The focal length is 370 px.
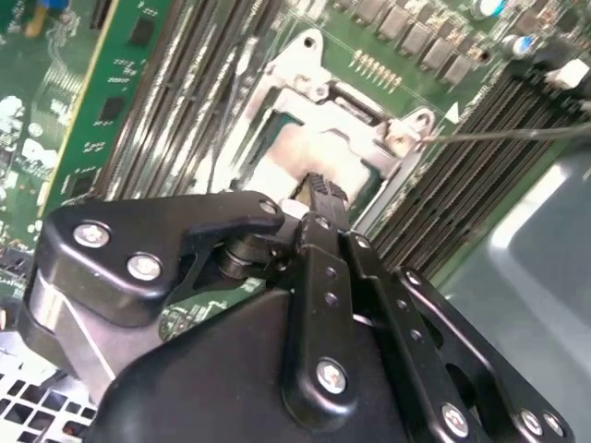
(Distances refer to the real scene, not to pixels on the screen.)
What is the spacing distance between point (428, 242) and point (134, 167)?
140 mm

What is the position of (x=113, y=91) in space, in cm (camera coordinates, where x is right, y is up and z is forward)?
(-6.4, 4.5, 12.8)

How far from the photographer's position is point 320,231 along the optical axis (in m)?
0.117

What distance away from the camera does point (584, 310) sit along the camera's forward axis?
12.6 centimetres

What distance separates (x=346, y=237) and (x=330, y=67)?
6.8 cm

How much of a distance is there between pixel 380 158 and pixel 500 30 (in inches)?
2.55

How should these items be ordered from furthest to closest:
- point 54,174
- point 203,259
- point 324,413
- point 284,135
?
point 284,135 > point 54,174 > point 203,259 > point 324,413

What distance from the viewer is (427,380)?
2.81 inches

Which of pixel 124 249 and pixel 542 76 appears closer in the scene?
pixel 124 249

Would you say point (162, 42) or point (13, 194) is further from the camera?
point (13, 194)

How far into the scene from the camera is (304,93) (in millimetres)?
145

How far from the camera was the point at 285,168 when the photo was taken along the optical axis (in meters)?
0.154

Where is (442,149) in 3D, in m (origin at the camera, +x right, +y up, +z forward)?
(0.065, 0.031, 0.159)

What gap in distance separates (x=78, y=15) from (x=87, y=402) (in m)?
0.228

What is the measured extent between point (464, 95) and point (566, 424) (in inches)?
4.64

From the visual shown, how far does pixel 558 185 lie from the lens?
16.0 centimetres

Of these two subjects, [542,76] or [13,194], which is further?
[13,194]

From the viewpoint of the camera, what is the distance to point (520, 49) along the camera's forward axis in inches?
5.29

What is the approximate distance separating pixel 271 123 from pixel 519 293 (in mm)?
124

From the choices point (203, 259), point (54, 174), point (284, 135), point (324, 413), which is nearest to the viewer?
point (324, 413)

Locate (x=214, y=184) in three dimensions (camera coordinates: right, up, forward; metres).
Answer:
(-0.035, 0.016, 0.162)

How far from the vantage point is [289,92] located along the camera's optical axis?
0.468 feet

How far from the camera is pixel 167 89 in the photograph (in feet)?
0.474
